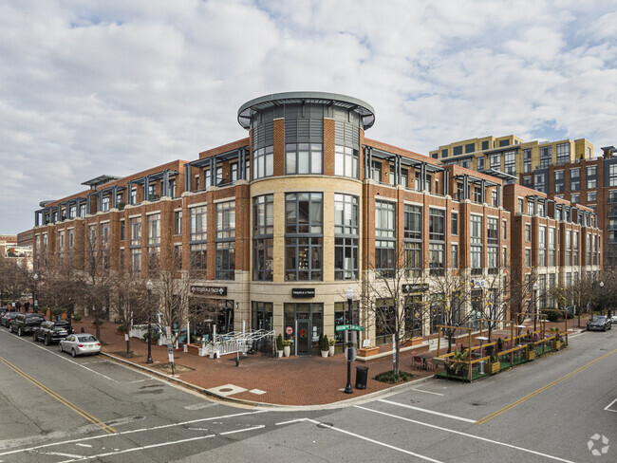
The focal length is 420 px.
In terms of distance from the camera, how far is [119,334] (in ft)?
125

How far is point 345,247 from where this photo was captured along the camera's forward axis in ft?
98.0

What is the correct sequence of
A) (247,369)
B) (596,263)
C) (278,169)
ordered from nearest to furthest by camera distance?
(247,369), (278,169), (596,263)

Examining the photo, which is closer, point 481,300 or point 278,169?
point 278,169

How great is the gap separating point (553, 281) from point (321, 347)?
4467 cm

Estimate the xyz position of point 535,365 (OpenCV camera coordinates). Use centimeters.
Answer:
(1409, 833, 2628)

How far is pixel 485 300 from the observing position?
3481 cm

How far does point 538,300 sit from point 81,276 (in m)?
49.3

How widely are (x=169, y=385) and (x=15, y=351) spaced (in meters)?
16.4

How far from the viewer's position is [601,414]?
16.5 m

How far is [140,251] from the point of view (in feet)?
144

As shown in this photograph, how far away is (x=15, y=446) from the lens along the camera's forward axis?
1296 cm

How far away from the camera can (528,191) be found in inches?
2152

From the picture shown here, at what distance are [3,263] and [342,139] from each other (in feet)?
223

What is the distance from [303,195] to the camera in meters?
28.9

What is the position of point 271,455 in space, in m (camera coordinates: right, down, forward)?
(-1.09, 6.51, 12.30)

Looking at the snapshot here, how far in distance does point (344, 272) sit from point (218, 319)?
1091 cm

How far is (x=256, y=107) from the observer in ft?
98.6

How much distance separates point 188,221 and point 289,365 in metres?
17.9

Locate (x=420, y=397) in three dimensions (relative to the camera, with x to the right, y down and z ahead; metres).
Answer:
(5.02, 7.39, 18.91)

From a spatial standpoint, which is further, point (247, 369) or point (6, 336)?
point (6, 336)

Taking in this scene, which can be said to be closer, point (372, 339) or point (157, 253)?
point (372, 339)

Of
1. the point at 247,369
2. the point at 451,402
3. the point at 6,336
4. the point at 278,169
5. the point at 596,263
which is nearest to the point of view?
the point at 451,402
